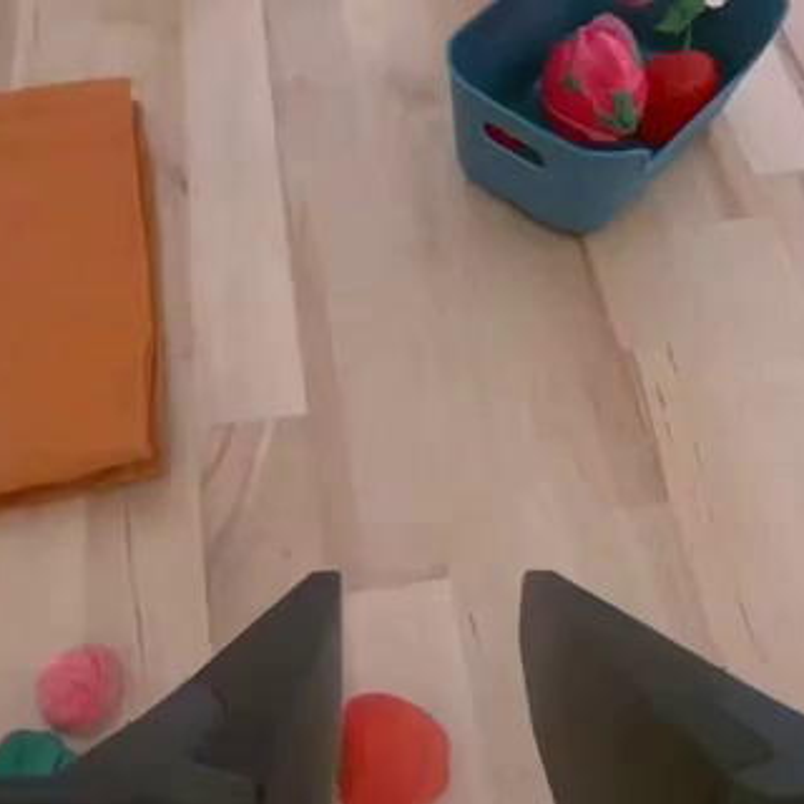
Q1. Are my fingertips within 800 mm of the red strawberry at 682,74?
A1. yes

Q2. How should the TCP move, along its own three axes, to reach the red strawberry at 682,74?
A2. right: 138 mm, then up: 91 mm, then forward: 327 mm

